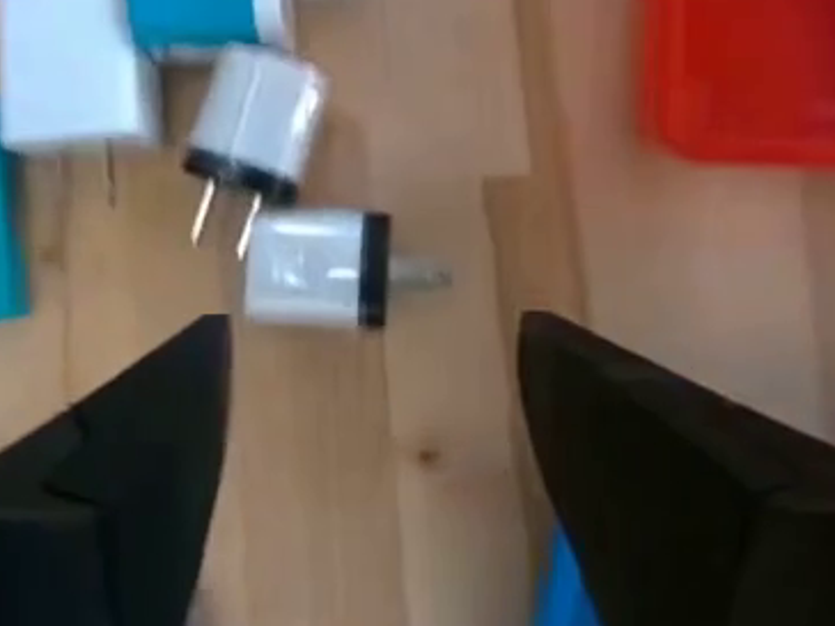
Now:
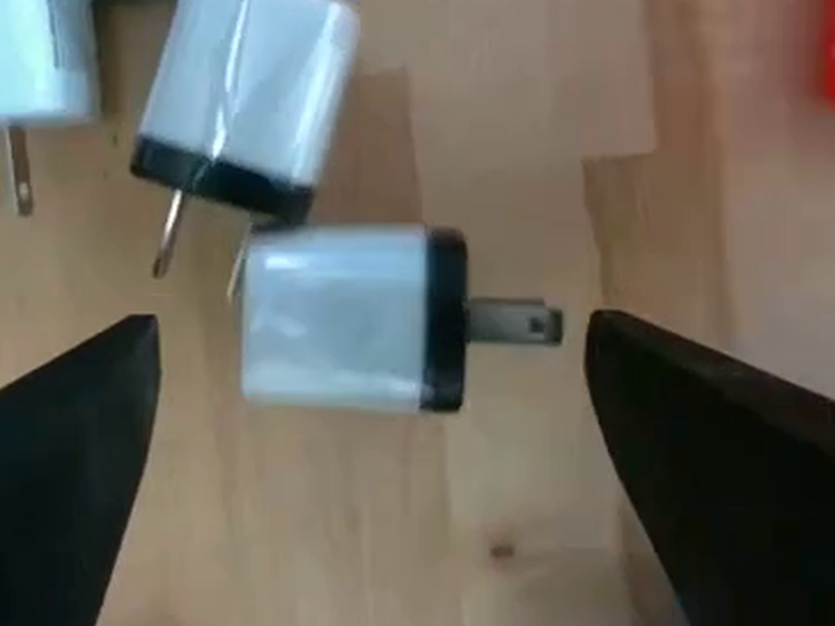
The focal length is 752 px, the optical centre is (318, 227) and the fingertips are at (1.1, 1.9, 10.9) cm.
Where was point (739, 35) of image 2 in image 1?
[582, 96]
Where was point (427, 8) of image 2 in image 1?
[378, 75]
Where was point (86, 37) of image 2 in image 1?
[156, 90]
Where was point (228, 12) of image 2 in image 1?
[246, 73]
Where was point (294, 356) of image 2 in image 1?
[279, 291]
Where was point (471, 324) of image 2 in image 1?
[392, 270]
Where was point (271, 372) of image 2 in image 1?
[264, 302]
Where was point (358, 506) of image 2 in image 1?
[323, 410]
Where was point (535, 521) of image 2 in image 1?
[451, 431]
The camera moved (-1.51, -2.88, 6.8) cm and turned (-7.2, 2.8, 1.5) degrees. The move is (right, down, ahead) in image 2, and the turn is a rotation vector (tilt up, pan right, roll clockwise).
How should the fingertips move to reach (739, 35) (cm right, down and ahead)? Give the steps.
In image 1: (582, 96)
Lens distortion: small
Corrected for the turn = (582, 96) rotated by (7.2, -2.8, -1.5) degrees = (544, -8)
Shift in x = 544 - 739 = -195 px
Pixels from centre = 544 - 318 = 226 px
Depth = (focal length × move right - pixels from centre × move ahead) / shift = (752 × (-1.51) - 226 × 6.8) / (-195) = (-1135.52 - 1536.8) / (-195) = -2672.32 / (-195) = 13.7 cm
Right of the camera = (x - centre x) × depth / focal length = (739 - 318) × 13.7 / 752 = 7.7 cm
Down from the camera = (y - centre y) × depth / focal length = (35 - 227) × 13.7 / 752 = -3.5 cm
Offset = (right, down, depth) - fingertips = (7.7, -3.5, 13.7) - (1.1, 1.9, 10.9) = (6.6, -5.4, 2.8) cm
Is that point where the fingertips would close? no
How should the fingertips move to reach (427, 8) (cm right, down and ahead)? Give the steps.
In image 1: (378, 75)
Lens distortion: small
Corrected for the turn = (378, 75) rotated by (7.2, -2.8, -1.5) degrees = (337, -27)
Shift in x = 337 - 427 = -90 px
Pixels from centre = 337 - 318 = 19 px
Depth = (focal length × move right - pixels from centre × move ahead) / shift = (752 × (-1.51) - 19 × 6.8) / (-90) = (-1135.52 - 129.2) / (-90) = -1264.72 / (-90) = 14.1 cm
Right of the camera = (x - centre x) × depth / focal length = (427 - 318) × 14.1 / 752 = 2.0 cm
Down from the camera = (y - centre y) × depth / focal length = (8 - 227) × 14.1 / 752 = -4.1 cm
Offset = (right, down, depth) - fingertips = (2.0, -4.1, 14.1) - (1.1, 1.9, 10.9) = (0.9, -6.0, 3.2) cm
Is that point where the fingertips would close? no
